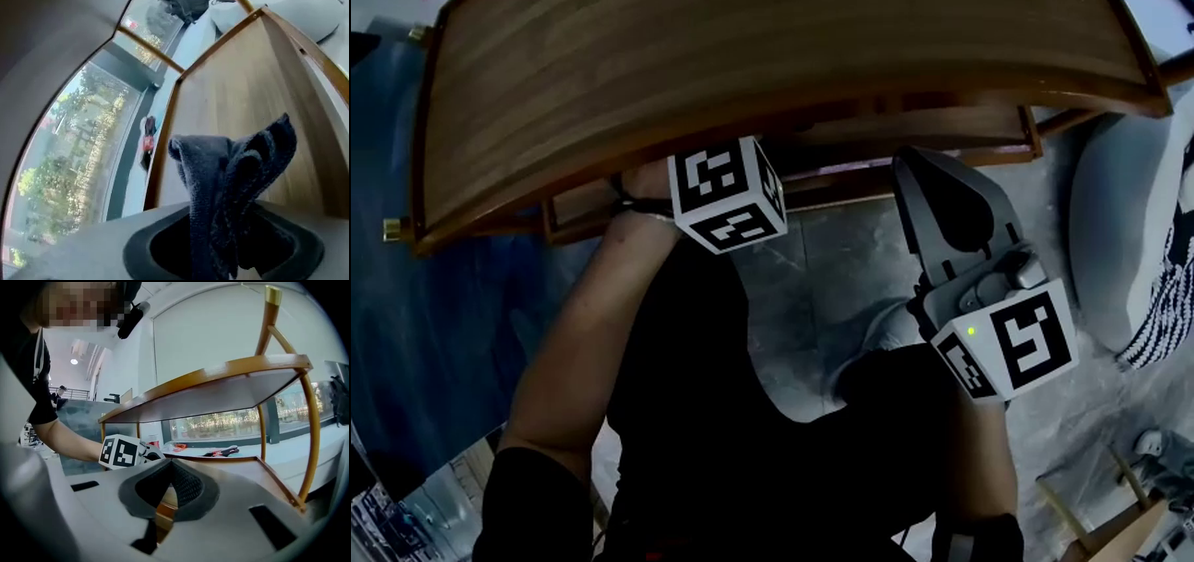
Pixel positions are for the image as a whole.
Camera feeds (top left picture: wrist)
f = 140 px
Looking at this photo, what's the depth of the dark cloth near 229,166 (inches)? A rough figure will do.
3 inches
From this vantage point, how far off is pixel 323,120 (inches)? A rough figure will do.
3 inches
I need the actual distance from the dark cloth near 229,166 to pixel 308,79, not the on-screen one. I need it in inches. A rough figure will do.
5 inches
the depth at pixel 291,166 (inches)? A rough figure will do.
4 inches
Is pixel 316,25 further away from the camera than pixel 224,145? Reply YES or NO.
YES
